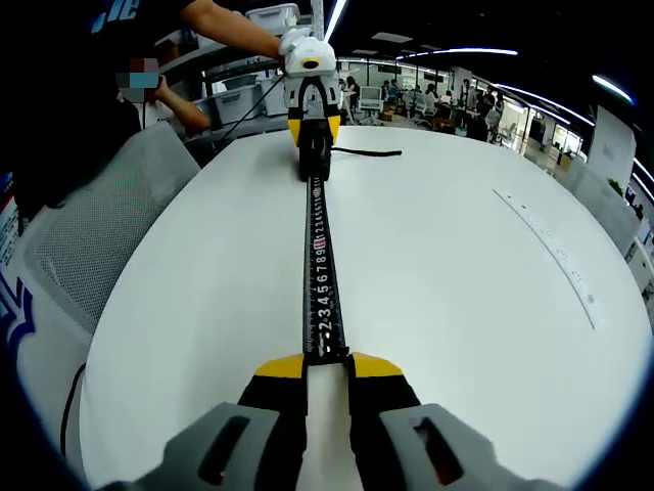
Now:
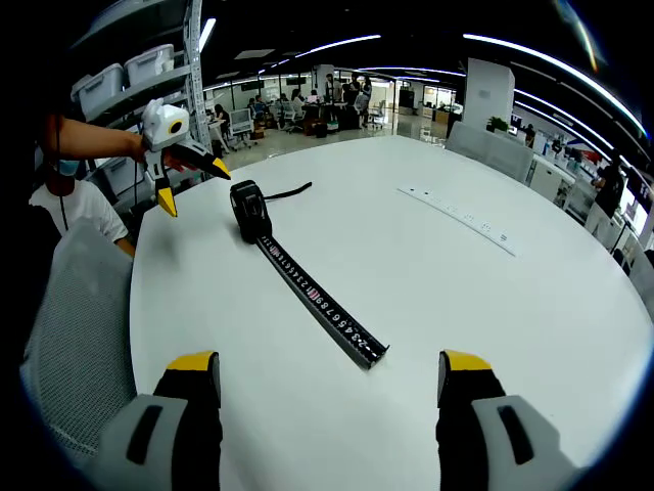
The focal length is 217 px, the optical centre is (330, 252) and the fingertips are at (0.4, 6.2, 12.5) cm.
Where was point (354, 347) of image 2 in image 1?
[310, 323]
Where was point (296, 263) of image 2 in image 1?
[326, 209]
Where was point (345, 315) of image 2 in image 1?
[333, 281]
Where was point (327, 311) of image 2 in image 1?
[318, 267]
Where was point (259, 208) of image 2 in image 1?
[320, 143]
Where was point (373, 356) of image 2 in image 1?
[325, 349]
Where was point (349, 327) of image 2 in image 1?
[327, 298]
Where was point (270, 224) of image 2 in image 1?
[327, 167]
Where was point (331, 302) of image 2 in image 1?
[330, 259]
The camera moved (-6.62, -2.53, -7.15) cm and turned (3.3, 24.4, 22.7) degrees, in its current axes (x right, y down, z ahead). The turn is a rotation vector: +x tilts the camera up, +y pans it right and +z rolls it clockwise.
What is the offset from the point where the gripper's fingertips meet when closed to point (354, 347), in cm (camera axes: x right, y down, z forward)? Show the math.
Match in image 1: (310, 323)
Lens distortion: small
Without the rotation = (310, 323) rotated by (-3.3, -24.4, -22.7) degrees = (246, 368)
Shift in x = 246 - 354 = -108 px
Pixels from centre = 246 - 330 = -84 px
Depth = (focal length × move right - pixels from centre × move ahead) / shift = (217 × (-6.62) - (-84) × (-7.15)) / (-108) = (-1436.54 - 600.6) / (-108) = -2037.14 / (-108) = 18.9 cm
Right of the camera ≈ 2.2 cm
Down from the camera ≈ 8.9 cm
From the fingertips = (right, down, depth) - fingertips = (2.2, 8.9, 18.9) - (0.4, 6.2, 12.5) = (1.8, 2.7, 6.4) cm
Would the fingertips close on that exact spot? no
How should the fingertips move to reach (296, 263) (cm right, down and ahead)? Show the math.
Match in image 1: (326, 209)
Lens distortion: small
Without the rotation = (326, 209) rotated by (-3.3, -24.4, -22.7) degrees = (213, 242)
Shift in x = 213 - 296 = -83 px
Pixels from centre = 213 - 330 = -117 px
Depth = (focal length × move right - pixels from centre × move ahead) / shift = (217 × (-6.62) - (-117) × (-7.15)) / (-83) = (-1436.54 - 836.55) / (-83) = -2273.09 / (-83) = 27.4 cm
Right of the camera = (x - centre x) × depth / focal length = (296 - 330) × 27.4 / 217 = -4.3 cm
Down from the camera = (y - centre y) × depth / focal length = (263 - 252) × 27.4 / 217 = 1.4 cm
From the fingertips = (right, down, depth) - fingertips = (-4.3, 1.4, 27.4) - (0.4, 6.2, 12.5) = (-4.7, -4.8, 14.9) cm
Would the fingertips close on that exact spot? no
